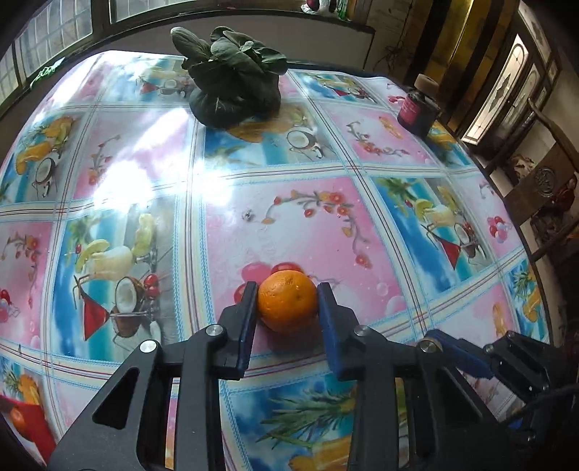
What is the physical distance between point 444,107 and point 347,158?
1274 mm

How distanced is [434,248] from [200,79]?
289 millimetres

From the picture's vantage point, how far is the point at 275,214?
164mm

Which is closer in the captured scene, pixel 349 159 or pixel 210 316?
pixel 210 316

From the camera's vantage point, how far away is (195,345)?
0.068 meters

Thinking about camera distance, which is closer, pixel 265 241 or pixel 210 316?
pixel 210 316

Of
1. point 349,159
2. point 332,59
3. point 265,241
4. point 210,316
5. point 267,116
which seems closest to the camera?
point 210,316

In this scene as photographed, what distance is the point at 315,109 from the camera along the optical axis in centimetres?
25.5

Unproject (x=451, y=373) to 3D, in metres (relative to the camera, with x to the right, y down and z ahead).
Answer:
(0.054, 0.045, 0.048)

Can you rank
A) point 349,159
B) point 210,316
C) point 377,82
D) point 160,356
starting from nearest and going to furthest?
point 160,356
point 210,316
point 349,159
point 377,82

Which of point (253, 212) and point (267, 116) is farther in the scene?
point (267, 116)

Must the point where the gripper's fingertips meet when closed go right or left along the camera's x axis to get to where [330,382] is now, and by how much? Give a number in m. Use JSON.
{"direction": "right", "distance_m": 0.026}

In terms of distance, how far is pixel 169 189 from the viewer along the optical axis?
164 mm

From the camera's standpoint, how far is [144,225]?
14.5 centimetres

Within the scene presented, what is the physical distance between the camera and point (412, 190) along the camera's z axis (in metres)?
0.203

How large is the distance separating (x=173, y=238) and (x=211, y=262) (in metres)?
0.035

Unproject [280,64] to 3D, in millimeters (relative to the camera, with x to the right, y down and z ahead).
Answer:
(-8, -226, 229)

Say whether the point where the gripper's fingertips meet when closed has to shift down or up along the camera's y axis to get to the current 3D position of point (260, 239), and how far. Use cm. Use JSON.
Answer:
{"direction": "up", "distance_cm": 3.3}

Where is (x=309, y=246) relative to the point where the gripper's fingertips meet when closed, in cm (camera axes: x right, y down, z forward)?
(1.6, -2.8, 2.3)

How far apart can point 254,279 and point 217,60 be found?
22.8 cm

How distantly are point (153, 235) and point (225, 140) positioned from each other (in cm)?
11.9

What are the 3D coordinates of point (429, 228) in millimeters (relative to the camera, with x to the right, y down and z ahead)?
(135, -8, 179)

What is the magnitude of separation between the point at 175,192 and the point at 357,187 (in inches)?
6.14

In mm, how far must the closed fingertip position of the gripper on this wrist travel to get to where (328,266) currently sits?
36

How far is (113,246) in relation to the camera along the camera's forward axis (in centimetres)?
13.2

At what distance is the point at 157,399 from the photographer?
4.9cm

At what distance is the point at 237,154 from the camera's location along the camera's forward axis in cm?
19.3
